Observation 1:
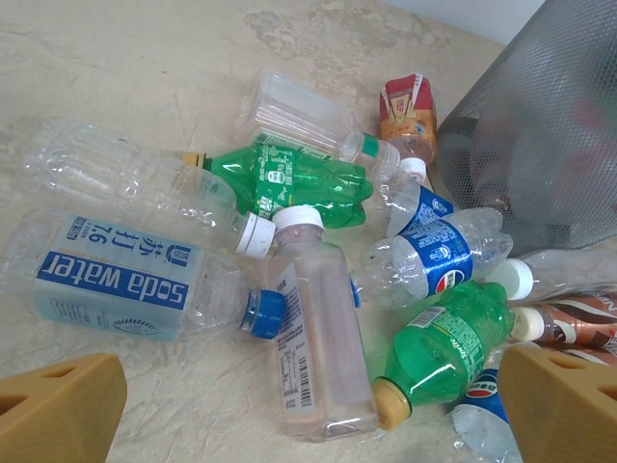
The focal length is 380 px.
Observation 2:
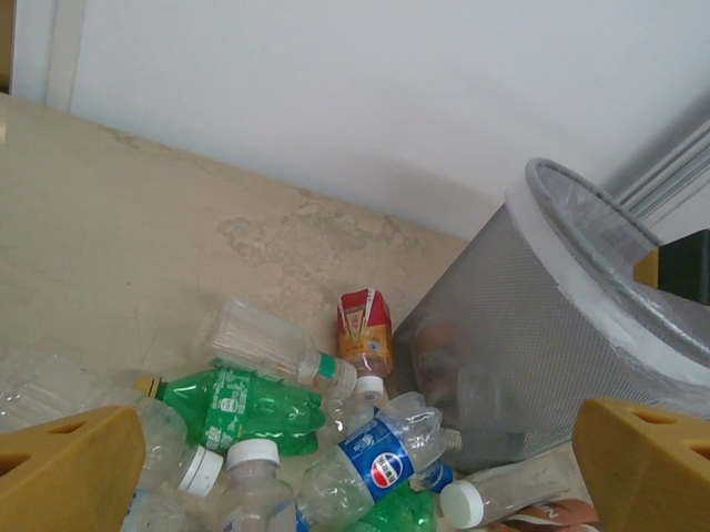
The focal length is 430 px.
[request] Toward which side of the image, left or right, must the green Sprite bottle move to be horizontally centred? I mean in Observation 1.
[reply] Left
